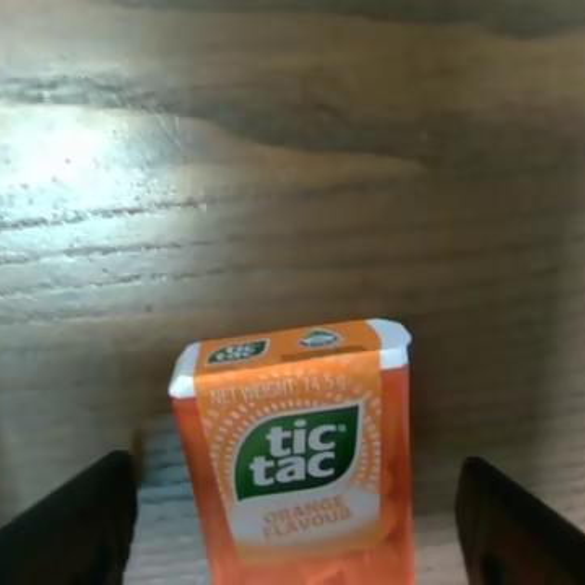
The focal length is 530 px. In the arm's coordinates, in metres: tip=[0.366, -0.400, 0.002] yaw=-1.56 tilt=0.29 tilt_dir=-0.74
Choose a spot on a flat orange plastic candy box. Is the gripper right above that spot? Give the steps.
Flat orange plastic candy box: pixel (298, 455)
Going straight down, the gripper lands at: (287, 489)
Error right in the picture ≈ 0.000 m
Error up in the picture ≈ 0.013 m
Picture right, in the arm's axes = (cos(yaw), sin(yaw)) = (cos(-1.56), sin(-1.56)) = (0.011, -1.000)
Picture up, in the arm's axes = (-sin(yaw), cos(yaw)) = (1.000, 0.011)
Move = error right × picture right + error up × picture up = 0.000 × (0.011, -1.000) + 0.013 × (1.000, 0.011) = (0.013, 0.000) m
Target = tip + move = (0.366, -0.400) + (0.013, 0.000) = (0.379, -0.400) m
Length of the move = √(0.013² + 0.000²) = 0.013 m
Lined up (within 0.02 m)? 0.013 < 0.02, so yes
